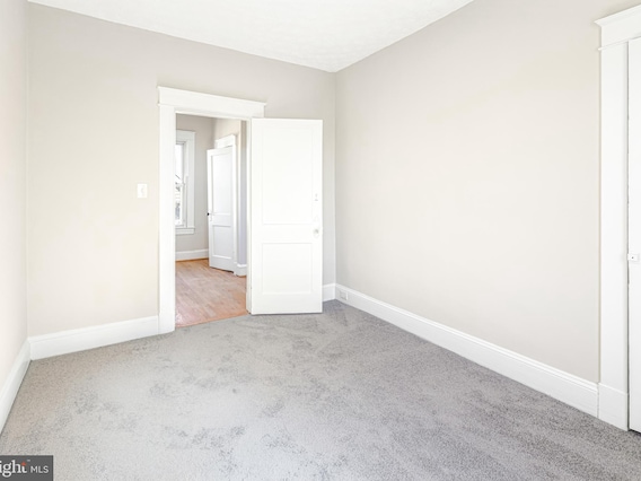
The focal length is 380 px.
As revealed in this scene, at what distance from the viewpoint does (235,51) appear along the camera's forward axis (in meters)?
3.84

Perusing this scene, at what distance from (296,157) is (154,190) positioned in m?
1.43

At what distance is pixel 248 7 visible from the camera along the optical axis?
2.95 m

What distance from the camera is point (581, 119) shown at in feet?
6.99

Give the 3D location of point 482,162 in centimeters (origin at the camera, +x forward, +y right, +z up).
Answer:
(275, 120, 58)

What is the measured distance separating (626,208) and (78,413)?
326 centimetres

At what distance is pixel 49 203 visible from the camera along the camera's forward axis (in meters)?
3.06

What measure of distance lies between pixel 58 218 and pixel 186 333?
1417 millimetres

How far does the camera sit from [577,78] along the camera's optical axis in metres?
2.15

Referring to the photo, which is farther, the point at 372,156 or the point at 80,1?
the point at 372,156

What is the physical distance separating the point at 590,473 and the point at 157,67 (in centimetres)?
416

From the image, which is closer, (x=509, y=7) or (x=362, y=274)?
(x=509, y=7)

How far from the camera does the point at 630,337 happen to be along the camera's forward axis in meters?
1.97

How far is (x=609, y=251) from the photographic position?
2.02m

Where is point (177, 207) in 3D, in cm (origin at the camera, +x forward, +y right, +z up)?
(779, -289, 68)

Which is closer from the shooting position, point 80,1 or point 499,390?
point 499,390

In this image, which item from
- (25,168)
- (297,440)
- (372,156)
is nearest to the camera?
(297,440)

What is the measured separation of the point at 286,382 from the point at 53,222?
2237mm

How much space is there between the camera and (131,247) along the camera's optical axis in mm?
3425

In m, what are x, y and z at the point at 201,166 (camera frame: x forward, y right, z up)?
(7.81, -2.42, 1.51)

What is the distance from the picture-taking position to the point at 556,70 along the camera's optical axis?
2.25 metres

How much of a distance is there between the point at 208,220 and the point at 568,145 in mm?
6535

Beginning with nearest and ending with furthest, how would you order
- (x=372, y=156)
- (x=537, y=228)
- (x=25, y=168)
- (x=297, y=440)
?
(x=297, y=440)
(x=537, y=228)
(x=25, y=168)
(x=372, y=156)
